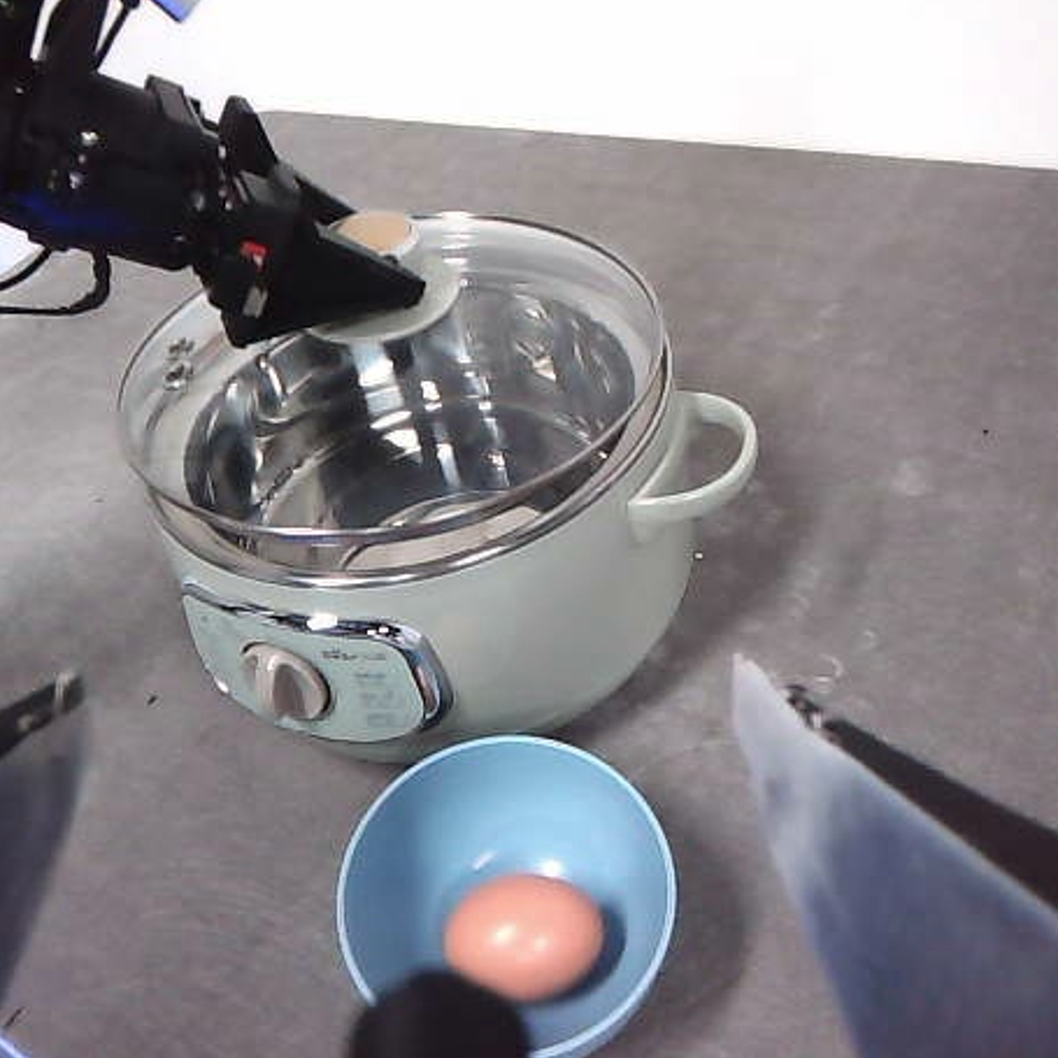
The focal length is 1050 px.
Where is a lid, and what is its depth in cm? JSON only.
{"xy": [519, 345], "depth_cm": 52.3}
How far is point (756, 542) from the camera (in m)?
0.54
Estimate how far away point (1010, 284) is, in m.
0.64
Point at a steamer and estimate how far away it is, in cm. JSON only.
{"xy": [566, 622], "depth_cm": 41.2}
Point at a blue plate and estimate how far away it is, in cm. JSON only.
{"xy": [431, 842], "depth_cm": 41.7}
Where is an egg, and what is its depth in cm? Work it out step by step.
Position in the image: (524, 933)
Edge pixels: (461, 903), (592, 968)
Apparent span = √((592 - 461)² + (968 - 903)²) = 146 px
Actual span ≈ 5.1 cm
Distance = focal length × actual span / apparent span = 1050 × 5.1 / 146 = 36.7 cm
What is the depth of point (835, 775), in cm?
11.0
